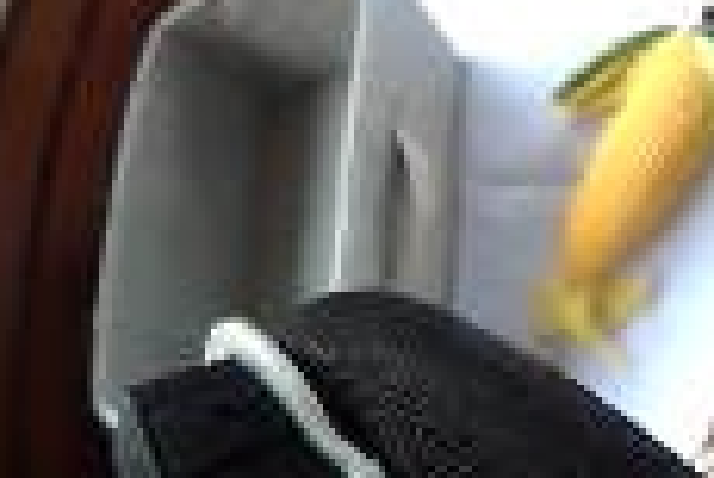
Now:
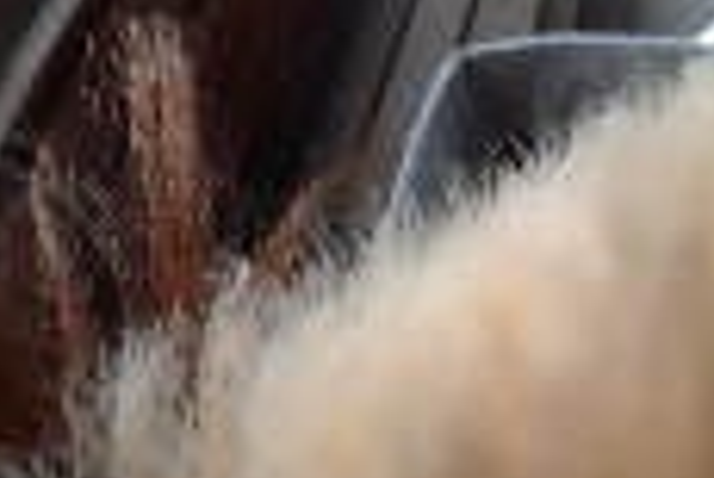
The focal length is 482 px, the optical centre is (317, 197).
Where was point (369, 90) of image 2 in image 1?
hidden
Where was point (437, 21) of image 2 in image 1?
out of view
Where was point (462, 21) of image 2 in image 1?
out of view
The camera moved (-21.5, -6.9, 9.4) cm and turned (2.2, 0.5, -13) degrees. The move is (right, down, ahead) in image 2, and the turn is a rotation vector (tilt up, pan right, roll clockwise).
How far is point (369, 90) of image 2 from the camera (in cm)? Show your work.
Match in image 1: hidden, so can't triangulate
Depth ≈ 105.3 cm
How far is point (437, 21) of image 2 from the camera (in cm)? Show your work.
Match in image 1: out of view, so can't triangulate
Depth ≈ 104.1 cm
